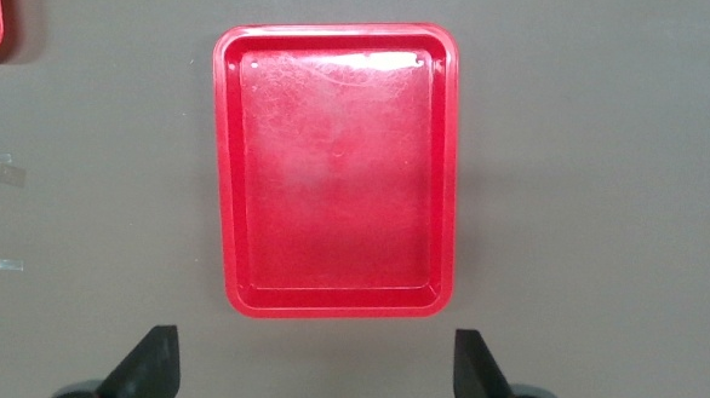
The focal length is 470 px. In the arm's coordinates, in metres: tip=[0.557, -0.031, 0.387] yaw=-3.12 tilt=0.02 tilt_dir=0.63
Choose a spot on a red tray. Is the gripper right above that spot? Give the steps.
Red tray: pixel (333, 167)
Spot straight below the gripper: (344, 177)
Gap right in the image ≈ -0.013 m
Gap up in the image ≈ 0.012 m
Image right, in the arm's axes = (cos(yaw), sin(yaw)) = (cos(-3.12), sin(-3.12)) = (-1.000, -0.022)
Image up, in the arm's axes = (-sin(yaw), cos(yaw)) = (0.022, -1.000)
Move = gap right × image right + gap up × image up = -0.013 × (-1.000, -0.022) + 0.012 × (0.022, -1.000) = (0.013, -0.012) m
Target = tip + move = (0.557, -0.031) + (0.013, -0.012) = (0.570, -0.043) m
Length of the move = √(0.013² + (-0.012)²) = 0.018 m
Lined up (within 0.02 m)? 0.018 < 0.02, so yes
